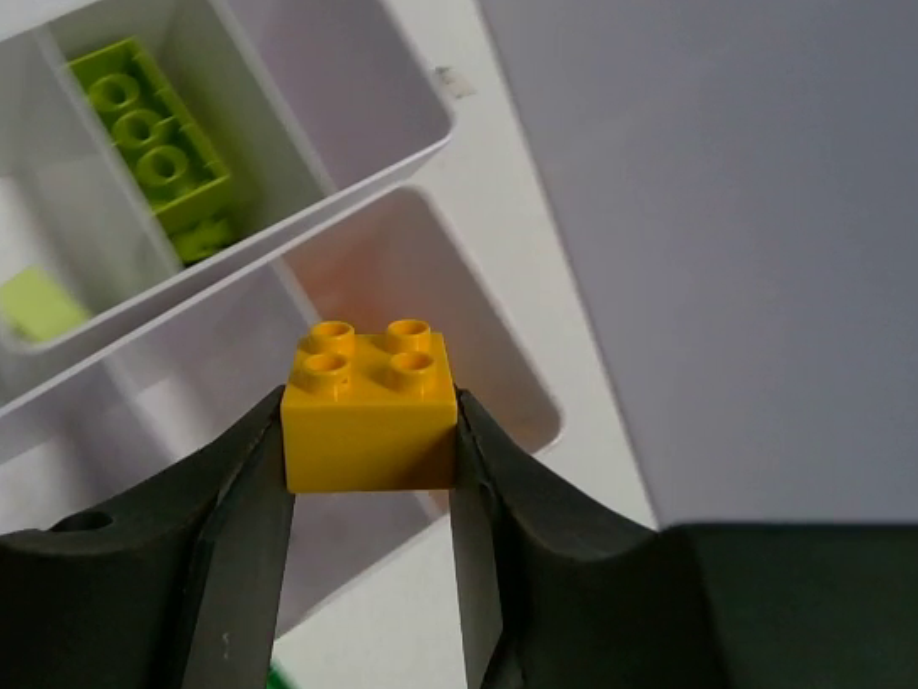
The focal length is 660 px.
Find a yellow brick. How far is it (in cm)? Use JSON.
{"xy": [370, 406], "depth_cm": 12.0}
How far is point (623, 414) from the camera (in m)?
0.42
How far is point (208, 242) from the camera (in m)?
0.25
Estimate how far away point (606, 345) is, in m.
0.43
